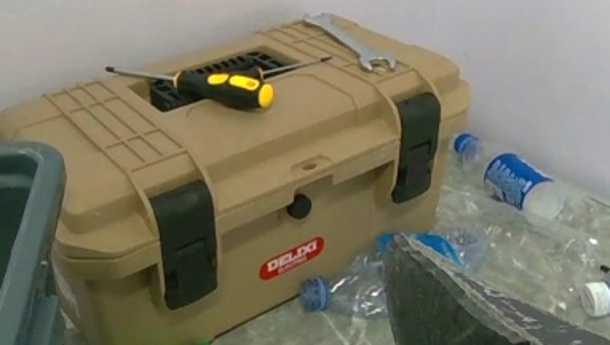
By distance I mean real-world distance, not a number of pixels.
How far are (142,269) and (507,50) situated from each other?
63.0 centimetres

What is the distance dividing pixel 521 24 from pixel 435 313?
0.887m

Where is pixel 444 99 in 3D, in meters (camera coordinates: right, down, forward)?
(0.133, -0.071, 0.696)

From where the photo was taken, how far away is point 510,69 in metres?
0.980

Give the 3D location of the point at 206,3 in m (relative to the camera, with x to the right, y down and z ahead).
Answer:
(-0.111, -0.189, 0.764)

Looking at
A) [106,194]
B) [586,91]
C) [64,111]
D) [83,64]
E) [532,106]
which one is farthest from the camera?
[532,106]

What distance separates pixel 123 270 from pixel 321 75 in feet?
0.920

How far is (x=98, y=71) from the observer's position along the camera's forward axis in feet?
2.313

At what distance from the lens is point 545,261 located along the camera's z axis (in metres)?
0.787

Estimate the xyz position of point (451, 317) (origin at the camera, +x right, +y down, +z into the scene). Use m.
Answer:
(0.022, 0.023, 0.113)

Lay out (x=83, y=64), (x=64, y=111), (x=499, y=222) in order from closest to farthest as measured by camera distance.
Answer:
1. (x=64, y=111)
2. (x=83, y=64)
3. (x=499, y=222)

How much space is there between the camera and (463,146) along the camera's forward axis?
0.966m

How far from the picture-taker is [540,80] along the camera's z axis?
0.951 meters

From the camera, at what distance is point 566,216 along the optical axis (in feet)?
2.800

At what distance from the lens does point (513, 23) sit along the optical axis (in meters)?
0.948

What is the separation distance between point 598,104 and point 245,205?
537mm

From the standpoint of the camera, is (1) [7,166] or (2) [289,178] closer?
(1) [7,166]

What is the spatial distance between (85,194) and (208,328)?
20.4 centimetres

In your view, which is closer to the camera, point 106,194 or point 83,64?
point 106,194

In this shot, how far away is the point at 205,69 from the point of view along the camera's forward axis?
70.3 cm

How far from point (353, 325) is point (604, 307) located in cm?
23.4

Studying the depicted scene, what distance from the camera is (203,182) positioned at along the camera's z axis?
548 millimetres
